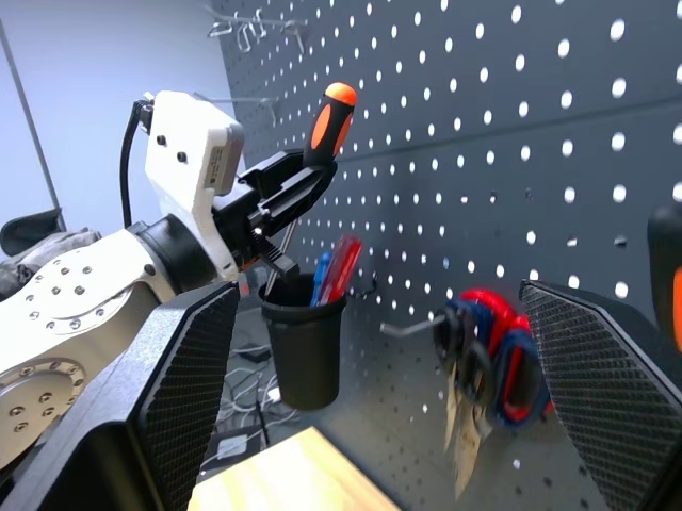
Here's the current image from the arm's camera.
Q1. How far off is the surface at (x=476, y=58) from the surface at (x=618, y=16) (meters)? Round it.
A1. Estimated: 0.07 meters.

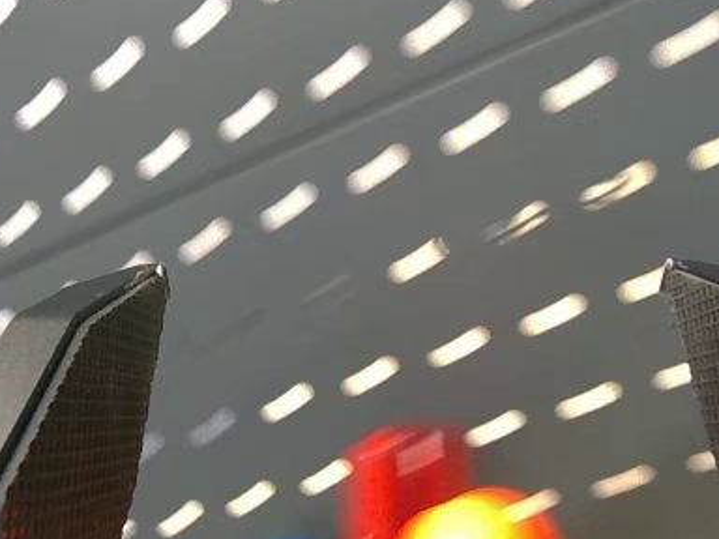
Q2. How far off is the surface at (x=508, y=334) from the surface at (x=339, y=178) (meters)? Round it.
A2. Estimated: 0.06 meters.

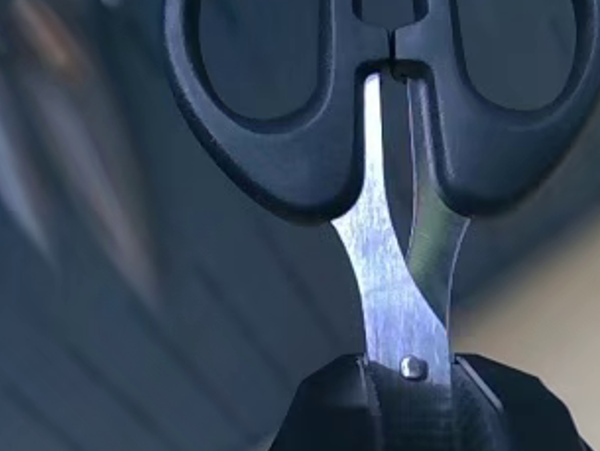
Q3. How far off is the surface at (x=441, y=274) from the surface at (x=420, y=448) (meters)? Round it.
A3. Estimated: 0.02 meters.

